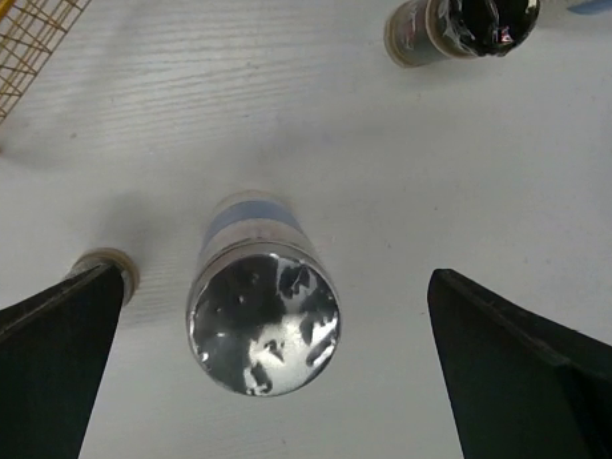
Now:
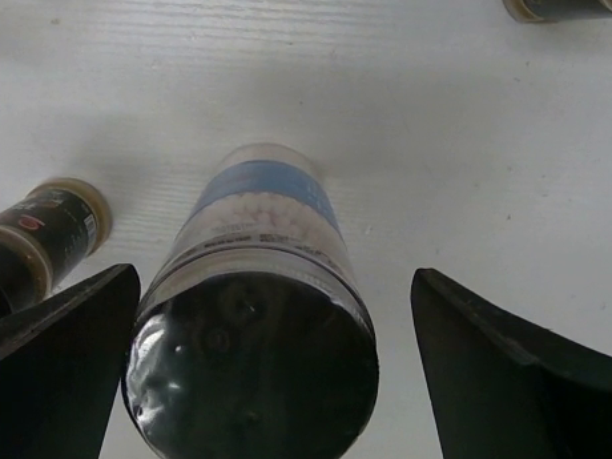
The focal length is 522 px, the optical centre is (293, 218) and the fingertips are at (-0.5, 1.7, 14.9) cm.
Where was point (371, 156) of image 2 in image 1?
[322, 185]
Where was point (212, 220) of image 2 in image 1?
[220, 240]
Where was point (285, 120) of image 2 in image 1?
[254, 172]
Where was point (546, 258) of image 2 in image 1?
[469, 236]
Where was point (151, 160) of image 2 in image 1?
[160, 221]
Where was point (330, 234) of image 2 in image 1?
[301, 238]
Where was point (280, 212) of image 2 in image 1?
[263, 228]
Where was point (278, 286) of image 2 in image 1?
[271, 262]
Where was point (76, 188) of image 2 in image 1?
[108, 253]
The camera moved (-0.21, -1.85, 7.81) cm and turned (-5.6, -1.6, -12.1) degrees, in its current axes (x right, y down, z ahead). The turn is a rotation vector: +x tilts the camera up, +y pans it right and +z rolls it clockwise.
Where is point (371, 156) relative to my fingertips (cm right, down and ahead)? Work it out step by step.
Same point in image 1: (322, 185)
Lens distortion: small
With the camera's turn undone = (322, 185) rotated by (5.6, 1.6, 12.1) degrees = (349, 142)
Shift in x = 349 - 371 = -22 px
Pixels from centre = 349 - 293 = 56 px
Depth = (focal length * move right - pixels from centre * move ahead) / shift = (522 * (-0.21) - 56 * 7.81) / (-22) = (-109.62 - 437.36) / (-22) = -546.98 / (-22) = 24.9 cm
Right of the camera = (x - centre x) * depth / focal length = (371 - 293) * 24.9 / 522 = 3.7 cm
Down from the camera = (y - centre y) * depth / focal length = (156 - 218) * 24.9 / 522 = -3.0 cm
Offset = (right, down, depth) - fingertips = (3.7, -3.0, 24.9) - (-0.5, 1.7, 14.9) = (4.2, -4.7, 10.0) cm
If I closed now, would that point be between the fingertips? no
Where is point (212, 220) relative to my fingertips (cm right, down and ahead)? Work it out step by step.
Same point in image 1: (220, 240)
Lens distortion: small
With the camera's turn undone = (220, 240) rotated by (5.6, 1.6, 12.1) degrees = (237, 175)
Shift in y = 175 - 220 = -45 px
Pixels from centre = 175 - 218 = -43 px
Depth = (focal length * move down - pixels from centre * move ahead) / shift = (522 * (-1.85) - (-43) * 7.81) / (-45) = (-965.7 - (-335.83)) / (-45) = -629.87 / (-45) = 14.0 cm
Right of the camera = (x - centre x) * depth / focal length = (212 - 293) * 14.0 / 522 = -2.2 cm
Down from the camera = (y - centre y) * depth / focal length = (220 - 218) * 14.0 / 522 = 0.1 cm
Offset = (right, down, depth) - fingertips = (-2.2, 0.1, 14.0) - (-0.5, 1.7, 14.9) = (-1.7, -1.6, -0.9) cm
If I closed now, would that point be between the fingertips? maybe
